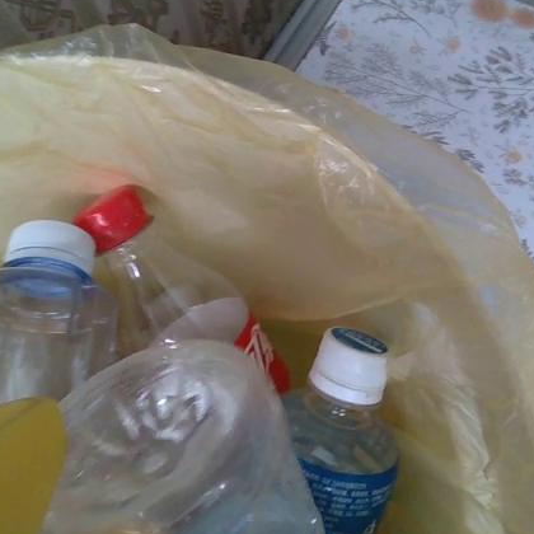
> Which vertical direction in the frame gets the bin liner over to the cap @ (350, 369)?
Down.
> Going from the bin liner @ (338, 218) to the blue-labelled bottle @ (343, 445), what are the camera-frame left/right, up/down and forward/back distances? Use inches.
0.2 inches to the right, 3.3 inches down and 1.0 inches forward.
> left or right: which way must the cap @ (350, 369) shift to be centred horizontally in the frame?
Left.
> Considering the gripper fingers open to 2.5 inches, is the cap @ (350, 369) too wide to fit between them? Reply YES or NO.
NO.
